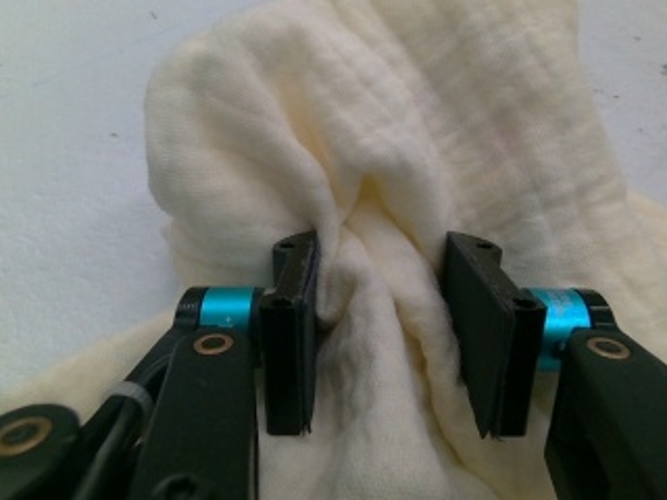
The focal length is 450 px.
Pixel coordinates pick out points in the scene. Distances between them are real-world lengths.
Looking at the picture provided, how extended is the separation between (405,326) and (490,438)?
26 millimetres

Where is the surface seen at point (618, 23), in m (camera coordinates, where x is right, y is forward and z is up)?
(0.116, 0.182, 0.092)

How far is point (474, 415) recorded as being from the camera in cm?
8.1

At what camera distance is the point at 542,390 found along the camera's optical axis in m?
0.078

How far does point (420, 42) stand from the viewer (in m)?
0.108

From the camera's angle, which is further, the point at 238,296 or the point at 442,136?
the point at 442,136

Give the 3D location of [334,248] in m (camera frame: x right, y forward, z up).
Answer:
(0.000, 0.096, 0.000)

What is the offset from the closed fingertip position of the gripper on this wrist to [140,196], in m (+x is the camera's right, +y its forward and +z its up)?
(-0.070, 0.025, 0.024)

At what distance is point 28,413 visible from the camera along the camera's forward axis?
58mm

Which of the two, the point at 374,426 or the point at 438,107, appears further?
the point at 438,107

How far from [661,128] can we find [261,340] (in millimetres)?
158

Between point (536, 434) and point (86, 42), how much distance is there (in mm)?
201

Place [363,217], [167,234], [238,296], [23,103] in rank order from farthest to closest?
[23,103], [167,234], [363,217], [238,296]

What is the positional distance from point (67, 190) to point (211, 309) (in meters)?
0.091

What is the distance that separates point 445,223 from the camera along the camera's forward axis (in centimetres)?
10.1

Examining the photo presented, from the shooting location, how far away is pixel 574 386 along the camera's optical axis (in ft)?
0.214

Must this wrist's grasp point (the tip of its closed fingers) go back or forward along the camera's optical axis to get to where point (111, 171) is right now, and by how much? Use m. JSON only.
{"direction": "forward", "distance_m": 0.030}

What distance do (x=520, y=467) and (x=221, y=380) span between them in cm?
5.6

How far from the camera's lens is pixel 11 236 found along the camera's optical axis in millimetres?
132

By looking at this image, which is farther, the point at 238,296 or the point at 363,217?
the point at 363,217

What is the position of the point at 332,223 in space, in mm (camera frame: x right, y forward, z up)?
(0, 97, 6)

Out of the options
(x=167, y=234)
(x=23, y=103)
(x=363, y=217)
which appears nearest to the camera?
(x=363, y=217)

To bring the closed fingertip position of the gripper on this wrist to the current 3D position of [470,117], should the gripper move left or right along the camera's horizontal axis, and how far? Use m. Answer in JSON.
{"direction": "right", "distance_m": 0.021}

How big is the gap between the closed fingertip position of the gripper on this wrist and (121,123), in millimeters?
106

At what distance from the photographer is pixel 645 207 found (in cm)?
13.5

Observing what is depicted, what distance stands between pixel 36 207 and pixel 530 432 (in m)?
0.145

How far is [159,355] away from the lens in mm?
71
